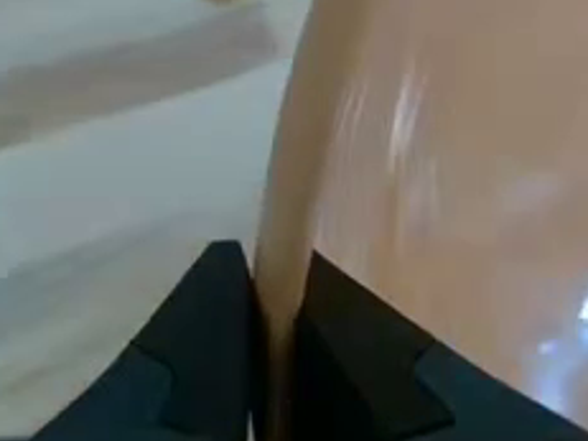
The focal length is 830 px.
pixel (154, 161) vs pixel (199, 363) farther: pixel (154, 161)
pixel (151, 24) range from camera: 34.1 cm
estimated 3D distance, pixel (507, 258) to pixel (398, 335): 6.7 cm
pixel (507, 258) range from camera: 14.2 cm
